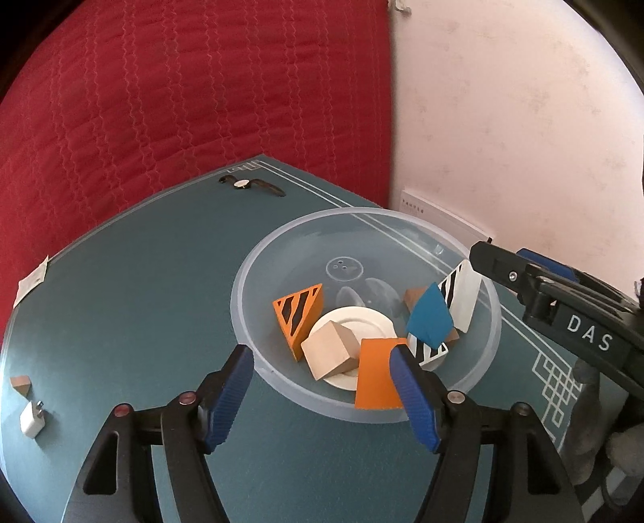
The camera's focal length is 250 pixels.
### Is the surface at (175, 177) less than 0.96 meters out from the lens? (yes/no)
Yes.

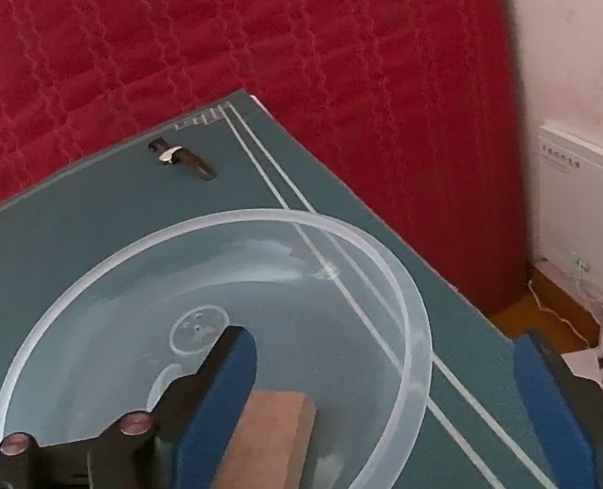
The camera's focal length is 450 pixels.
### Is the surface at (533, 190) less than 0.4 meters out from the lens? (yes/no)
No.

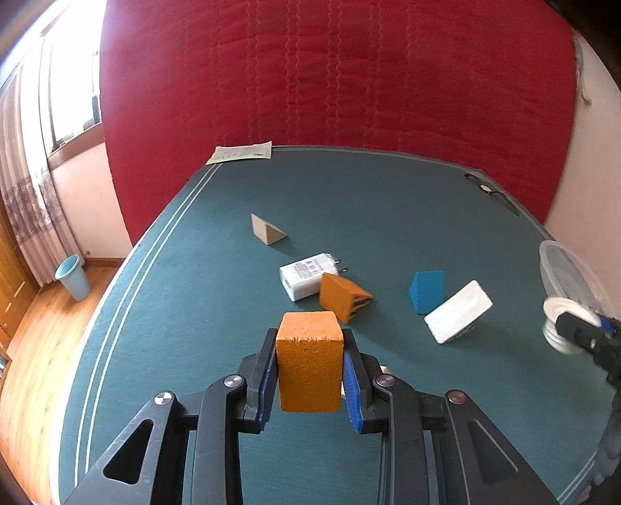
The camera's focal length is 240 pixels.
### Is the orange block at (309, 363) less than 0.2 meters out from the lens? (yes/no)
Yes.

